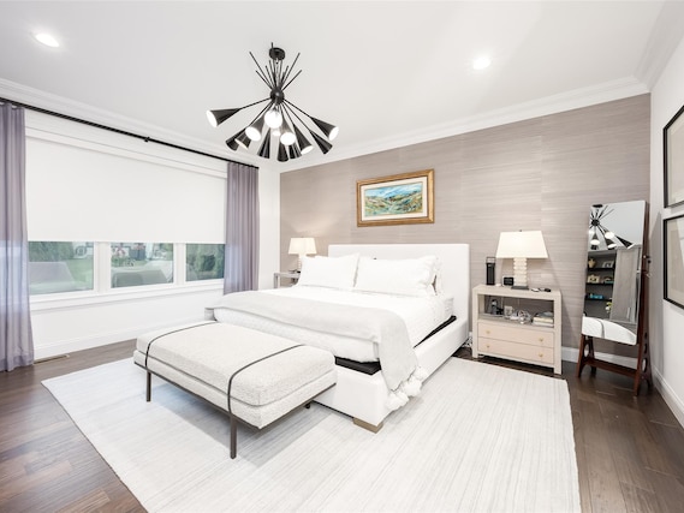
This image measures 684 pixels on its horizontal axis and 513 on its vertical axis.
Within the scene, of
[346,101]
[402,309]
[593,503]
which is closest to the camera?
[593,503]

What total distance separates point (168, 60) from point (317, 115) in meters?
1.54

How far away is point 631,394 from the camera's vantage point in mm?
2469

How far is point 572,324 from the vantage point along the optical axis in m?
3.17

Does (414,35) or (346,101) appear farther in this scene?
(346,101)

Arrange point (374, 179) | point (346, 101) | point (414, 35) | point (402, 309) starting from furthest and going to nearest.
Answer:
1. point (374, 179)
2. point (346, 101)
3. point (402, 309)
4. point (414, 35)

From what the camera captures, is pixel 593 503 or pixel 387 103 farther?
pixel 387 103

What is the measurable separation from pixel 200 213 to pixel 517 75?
413cm

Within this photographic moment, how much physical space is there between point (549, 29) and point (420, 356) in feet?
8.33

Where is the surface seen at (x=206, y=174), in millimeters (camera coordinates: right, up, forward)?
(-1994, 1197, 4577)

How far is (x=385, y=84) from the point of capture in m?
2.91

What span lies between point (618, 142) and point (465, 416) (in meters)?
2.86

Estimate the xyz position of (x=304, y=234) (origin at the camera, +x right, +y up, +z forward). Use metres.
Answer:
(-0.64, 0.37, 5.31)

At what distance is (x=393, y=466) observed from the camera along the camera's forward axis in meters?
1.66

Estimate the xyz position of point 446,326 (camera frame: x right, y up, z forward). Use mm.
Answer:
(1092, -730, 3299)

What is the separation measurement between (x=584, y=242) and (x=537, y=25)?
2.00 m

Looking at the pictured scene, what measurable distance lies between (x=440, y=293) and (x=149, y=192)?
382 cm

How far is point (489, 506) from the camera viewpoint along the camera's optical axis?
142 cm

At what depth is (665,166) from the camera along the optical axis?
7.82 ft

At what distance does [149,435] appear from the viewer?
193 cm

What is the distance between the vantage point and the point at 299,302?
8.98ft

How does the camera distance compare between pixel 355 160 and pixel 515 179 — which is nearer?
pixel 515 179

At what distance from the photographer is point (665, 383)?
238 centimetres
